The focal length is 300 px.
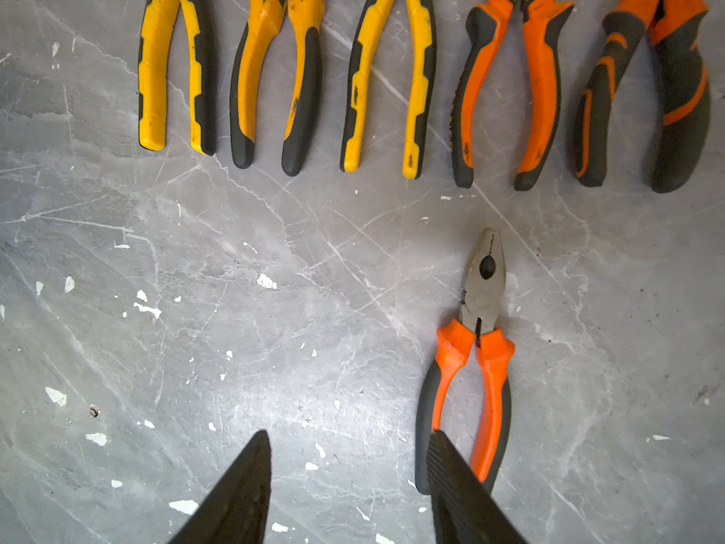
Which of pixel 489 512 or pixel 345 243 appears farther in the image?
pixel 345 243

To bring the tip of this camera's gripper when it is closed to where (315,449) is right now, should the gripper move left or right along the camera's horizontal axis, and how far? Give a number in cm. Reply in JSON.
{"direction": "left", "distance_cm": 2.9}

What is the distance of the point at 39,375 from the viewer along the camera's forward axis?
0.769ft

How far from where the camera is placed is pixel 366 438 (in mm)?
214

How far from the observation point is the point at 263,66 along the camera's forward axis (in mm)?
205

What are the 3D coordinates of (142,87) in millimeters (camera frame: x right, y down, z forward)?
(-150, -116, 197)

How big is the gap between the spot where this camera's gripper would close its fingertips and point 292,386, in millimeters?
132

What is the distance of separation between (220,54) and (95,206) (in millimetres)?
143

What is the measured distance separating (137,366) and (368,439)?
0.184 meters

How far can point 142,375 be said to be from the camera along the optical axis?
8.90 inches

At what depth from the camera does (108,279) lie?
0.224 meters

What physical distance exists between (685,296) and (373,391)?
193 mm

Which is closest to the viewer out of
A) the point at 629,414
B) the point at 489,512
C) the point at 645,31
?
the point at 489,512

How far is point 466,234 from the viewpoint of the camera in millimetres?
200

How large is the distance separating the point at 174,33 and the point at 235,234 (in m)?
0.140

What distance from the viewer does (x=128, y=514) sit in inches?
9.21

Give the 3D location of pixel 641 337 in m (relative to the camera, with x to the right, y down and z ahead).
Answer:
(0.167, 0.037, 0.195)

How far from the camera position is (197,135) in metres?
0.196

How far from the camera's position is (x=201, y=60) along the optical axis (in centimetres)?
19.3

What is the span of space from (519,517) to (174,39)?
387 mm

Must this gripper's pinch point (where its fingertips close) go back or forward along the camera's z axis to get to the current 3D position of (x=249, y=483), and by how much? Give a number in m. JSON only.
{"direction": "back", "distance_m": 0.021}

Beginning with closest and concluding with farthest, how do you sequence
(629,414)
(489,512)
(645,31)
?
(489,512)
(645,31)
(629,414)

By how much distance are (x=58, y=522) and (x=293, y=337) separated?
261 millimetres

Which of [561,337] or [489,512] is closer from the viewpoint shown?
[489,512]

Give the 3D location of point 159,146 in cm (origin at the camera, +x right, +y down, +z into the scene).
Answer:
(-14.5, -8.3, 20.8)

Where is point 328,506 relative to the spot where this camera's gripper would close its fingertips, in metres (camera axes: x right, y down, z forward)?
(-0.019, 0.107, 0.124)

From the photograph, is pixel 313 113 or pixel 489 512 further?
pixel 313 113
